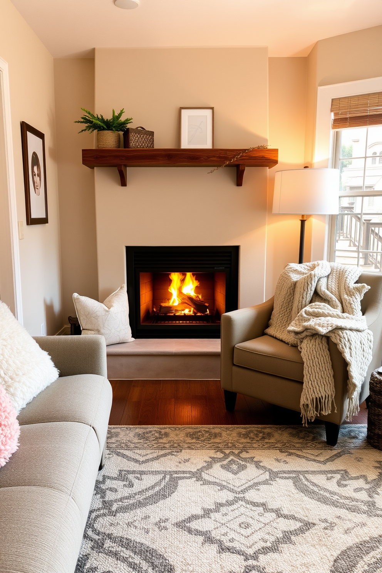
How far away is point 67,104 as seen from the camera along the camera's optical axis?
141 inches

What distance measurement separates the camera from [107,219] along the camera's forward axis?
3.46m

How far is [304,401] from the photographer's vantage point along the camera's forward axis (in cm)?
214

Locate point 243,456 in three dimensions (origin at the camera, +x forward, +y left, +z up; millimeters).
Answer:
(2092, -262, -845)

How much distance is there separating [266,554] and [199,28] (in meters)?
3.22

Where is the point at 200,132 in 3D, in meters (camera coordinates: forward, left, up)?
(3.37, -0.08, 1.23)

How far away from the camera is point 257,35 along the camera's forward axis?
315 cm

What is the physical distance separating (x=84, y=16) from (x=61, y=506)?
9.82 ft

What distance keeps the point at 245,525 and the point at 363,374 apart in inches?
40.1

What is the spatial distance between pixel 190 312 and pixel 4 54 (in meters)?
2.35

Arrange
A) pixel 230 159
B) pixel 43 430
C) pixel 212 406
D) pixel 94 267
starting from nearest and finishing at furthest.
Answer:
pixel 43 430
pixel 212 406
pixel 230 159
pixel 94 267

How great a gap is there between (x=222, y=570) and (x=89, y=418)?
68cm

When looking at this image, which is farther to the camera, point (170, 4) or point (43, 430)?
point (170, 4)

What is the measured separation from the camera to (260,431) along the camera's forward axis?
2352 mm

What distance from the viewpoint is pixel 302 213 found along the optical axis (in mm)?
3064

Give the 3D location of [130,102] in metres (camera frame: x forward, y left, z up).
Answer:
(3.37, 0.49, 1.48)

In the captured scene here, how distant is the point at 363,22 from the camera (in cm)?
297

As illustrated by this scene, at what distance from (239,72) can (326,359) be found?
2429 mm

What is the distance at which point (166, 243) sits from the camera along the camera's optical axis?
3494 mm

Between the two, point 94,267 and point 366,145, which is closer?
point 366,145

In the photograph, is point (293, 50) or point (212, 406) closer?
point (212, 406)

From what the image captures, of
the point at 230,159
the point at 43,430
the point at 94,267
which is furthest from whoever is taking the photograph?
the point at 94,267

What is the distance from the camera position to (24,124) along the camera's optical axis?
9.32 ft
